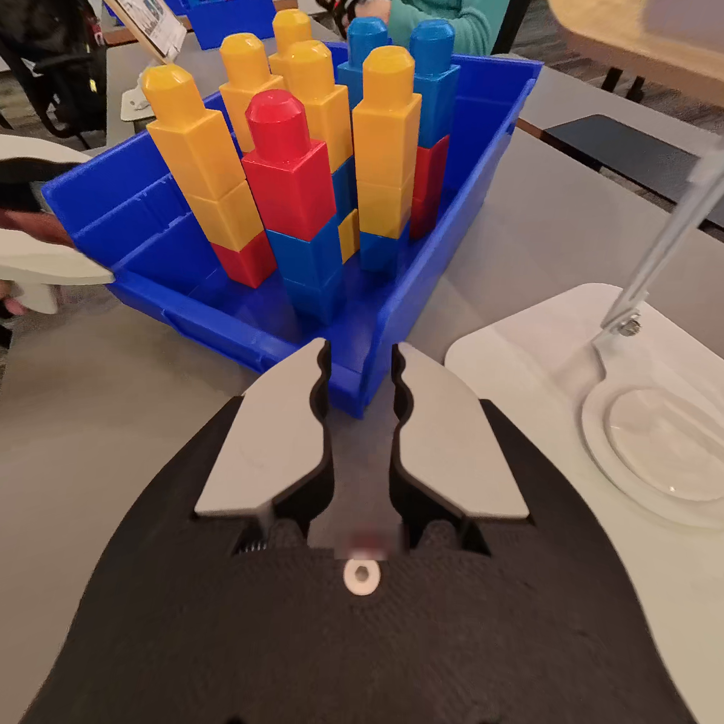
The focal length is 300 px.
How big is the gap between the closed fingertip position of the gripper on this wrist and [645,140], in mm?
476

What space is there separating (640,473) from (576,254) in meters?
0.19

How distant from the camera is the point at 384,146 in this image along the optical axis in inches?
6.93

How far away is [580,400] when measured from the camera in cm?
19.2

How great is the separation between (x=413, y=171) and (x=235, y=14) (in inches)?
53.20

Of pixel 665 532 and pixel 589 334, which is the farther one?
pixel 589 334

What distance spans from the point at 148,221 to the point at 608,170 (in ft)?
1.53

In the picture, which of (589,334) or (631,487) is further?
(589,334)

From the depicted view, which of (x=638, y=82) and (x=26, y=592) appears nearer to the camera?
(x=26, y=592)

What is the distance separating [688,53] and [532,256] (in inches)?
7.72

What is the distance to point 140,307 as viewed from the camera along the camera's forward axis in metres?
0.21

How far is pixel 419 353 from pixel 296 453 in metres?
0.06

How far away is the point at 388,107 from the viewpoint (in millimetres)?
163

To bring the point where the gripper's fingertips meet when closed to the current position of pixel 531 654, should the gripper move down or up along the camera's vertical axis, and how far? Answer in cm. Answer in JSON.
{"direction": "down", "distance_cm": 4.8}

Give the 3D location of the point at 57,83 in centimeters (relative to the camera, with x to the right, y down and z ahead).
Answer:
(-139.9, -128.0, 139.4)

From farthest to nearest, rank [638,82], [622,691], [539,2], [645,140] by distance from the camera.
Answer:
[539,2] → [638,82] → [645,140] → [622,691]

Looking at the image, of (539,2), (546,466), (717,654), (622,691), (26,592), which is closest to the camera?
(622,691)

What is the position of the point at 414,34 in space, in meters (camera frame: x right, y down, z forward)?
(0.031, -0.195, 0.181)

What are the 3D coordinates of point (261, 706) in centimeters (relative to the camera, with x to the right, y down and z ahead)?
(-1.3, 4.3, 3.8)

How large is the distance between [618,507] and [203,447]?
20.1 cm

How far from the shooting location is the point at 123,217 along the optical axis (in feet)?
0.66

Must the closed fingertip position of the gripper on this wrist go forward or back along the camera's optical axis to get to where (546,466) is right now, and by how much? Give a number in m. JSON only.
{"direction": "back", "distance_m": 0.071}

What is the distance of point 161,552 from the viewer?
2.22 inches

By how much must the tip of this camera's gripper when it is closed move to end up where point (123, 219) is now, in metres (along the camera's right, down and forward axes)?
(-0.158, -0.087, 0.057)

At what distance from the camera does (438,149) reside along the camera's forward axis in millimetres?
225

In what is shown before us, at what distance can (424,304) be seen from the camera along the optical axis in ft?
0.71

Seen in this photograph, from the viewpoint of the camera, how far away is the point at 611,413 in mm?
177
